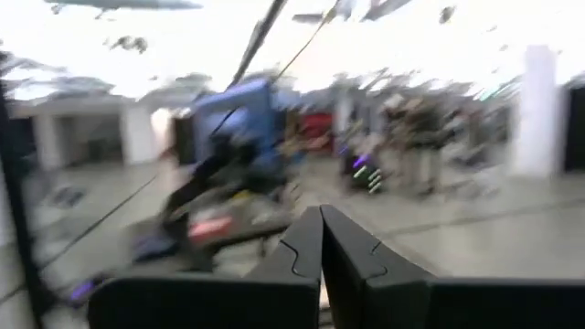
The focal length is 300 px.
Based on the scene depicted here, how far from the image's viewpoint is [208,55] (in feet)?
14.764

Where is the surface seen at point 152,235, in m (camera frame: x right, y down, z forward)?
(-0.577, 0.286, 1.209)

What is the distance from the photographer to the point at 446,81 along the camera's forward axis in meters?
5.003

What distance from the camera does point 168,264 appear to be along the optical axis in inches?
39.89

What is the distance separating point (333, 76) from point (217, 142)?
4895mm

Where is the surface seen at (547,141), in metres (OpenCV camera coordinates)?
(4.223, -0.404, 4.845)

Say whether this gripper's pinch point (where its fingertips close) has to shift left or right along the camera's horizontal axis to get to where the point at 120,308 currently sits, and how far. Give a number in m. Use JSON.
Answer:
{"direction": "left", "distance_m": 0.031}

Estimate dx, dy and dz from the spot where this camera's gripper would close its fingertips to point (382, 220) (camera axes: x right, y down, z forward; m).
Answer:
(1.182, 0.712, 3.814)

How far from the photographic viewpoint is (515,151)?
5.033m

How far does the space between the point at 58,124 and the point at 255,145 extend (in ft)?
17.131

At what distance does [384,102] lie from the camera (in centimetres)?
526.7

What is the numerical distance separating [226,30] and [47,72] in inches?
102.21

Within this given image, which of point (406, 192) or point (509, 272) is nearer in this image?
point (509, 272)

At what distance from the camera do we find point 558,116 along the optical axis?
471.8 centimetres

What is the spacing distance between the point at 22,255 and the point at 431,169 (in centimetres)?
526.2

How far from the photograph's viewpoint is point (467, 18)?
15.254ft

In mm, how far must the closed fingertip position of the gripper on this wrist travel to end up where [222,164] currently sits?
505

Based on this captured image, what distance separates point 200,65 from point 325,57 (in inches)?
81.30

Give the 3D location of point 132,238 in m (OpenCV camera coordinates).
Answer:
(-0.644, 0.296, 1.187)

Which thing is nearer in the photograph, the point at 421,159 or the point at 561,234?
the point at 561,234

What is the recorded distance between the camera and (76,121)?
452.9cm

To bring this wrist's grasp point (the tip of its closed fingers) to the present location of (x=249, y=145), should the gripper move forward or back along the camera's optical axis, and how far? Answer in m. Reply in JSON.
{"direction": "forward", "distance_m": 0.464}

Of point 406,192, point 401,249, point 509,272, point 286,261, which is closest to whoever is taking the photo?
point 286,261

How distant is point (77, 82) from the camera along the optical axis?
4.353 metres

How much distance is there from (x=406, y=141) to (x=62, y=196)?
5.043 metres

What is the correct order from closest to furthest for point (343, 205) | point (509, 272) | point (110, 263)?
1. point (110, 263)
2. point (509, 272)
3. point (343, 205)

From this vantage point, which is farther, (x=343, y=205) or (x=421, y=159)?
(x=421, y=159)
